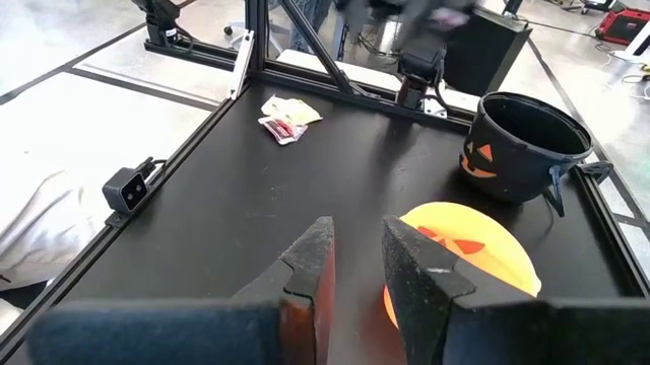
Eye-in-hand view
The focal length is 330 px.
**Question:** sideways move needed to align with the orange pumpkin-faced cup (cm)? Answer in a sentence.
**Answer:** It comes to 15.4 centimetres right.

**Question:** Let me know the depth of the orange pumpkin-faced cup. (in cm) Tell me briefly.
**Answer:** Somewhere near 40.2 centimetres.

